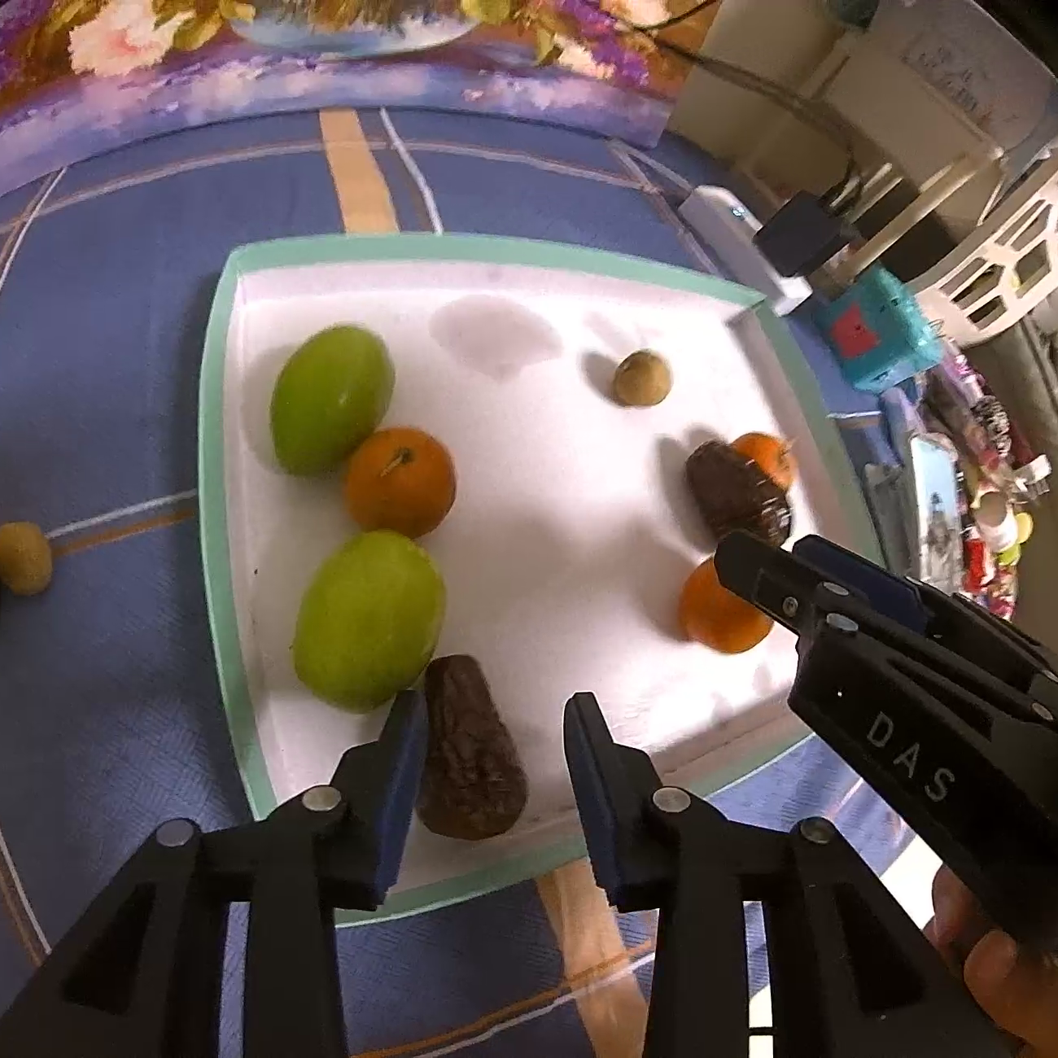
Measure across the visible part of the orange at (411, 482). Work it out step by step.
True span ≈ 3.5 cm
Edges: (343, 471), (456, 490)
Span in pixels = √((456 - 343)² + (490 - 471)²) = 115 px
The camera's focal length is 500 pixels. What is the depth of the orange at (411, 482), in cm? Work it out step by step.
Distance from the camera = focal length · true span / span in pixels = 500 · 3.5 / 115 = 15.2 cm
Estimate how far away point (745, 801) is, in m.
0.18
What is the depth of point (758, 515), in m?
0.18
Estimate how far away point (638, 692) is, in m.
0.18
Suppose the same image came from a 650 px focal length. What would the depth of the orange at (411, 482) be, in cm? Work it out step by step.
Distance from the camera = focal length · true span / span in pixels = 650 · 3.5 / 115 = 19.8 cm
